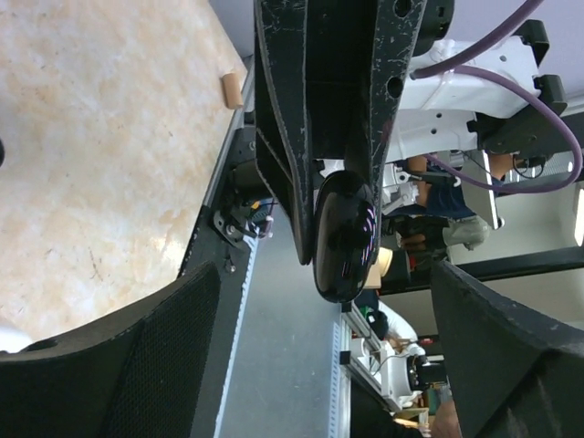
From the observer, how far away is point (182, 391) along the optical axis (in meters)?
0.11

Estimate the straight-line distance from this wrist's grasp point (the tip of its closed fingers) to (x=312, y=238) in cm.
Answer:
2.8

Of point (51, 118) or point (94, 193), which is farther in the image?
point (94, 193)

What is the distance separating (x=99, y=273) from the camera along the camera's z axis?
36.3 cm

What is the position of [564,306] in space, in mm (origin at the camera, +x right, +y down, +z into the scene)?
(2864, 918, 3883)

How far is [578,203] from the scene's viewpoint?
4.01 m

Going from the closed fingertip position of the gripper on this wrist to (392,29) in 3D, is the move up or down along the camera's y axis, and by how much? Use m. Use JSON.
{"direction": "up", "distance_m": 0.101}

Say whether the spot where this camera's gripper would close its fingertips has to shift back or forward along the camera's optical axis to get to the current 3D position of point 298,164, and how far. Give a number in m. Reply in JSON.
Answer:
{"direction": "forward", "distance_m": 0.026}

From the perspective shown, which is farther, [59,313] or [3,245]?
[59,313]

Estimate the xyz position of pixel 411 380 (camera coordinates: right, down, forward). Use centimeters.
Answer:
(33.2, 45.0, 106.7)

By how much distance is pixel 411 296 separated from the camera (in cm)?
429.1

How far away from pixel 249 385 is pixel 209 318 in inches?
17.28

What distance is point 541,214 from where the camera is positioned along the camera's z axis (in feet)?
13.50

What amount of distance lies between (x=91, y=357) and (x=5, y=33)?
0.36m

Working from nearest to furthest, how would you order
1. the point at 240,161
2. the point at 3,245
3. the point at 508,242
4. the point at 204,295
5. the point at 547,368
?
the point at 547,368
the point at 204,295
the point at 3,245
the point at 240,161
the point at 508,242

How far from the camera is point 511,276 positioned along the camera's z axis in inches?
156.42

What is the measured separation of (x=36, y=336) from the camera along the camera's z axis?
0.30 metres

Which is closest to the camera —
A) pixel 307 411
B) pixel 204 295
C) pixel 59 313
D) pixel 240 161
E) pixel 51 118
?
pixel 204 295

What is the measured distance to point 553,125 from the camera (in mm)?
364

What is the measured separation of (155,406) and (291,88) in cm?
12.9

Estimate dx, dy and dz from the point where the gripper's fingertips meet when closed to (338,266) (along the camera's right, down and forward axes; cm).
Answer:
(0.5, -0.1, 0.3)

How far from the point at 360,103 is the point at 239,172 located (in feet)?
1.32

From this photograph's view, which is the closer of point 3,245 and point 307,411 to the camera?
point 3,245

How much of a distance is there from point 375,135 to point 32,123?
29.5 centimetres

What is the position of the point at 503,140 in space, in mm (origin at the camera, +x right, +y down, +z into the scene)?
(232, -86, 413)

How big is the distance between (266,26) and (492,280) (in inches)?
177.82

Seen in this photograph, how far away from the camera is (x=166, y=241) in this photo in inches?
17.73
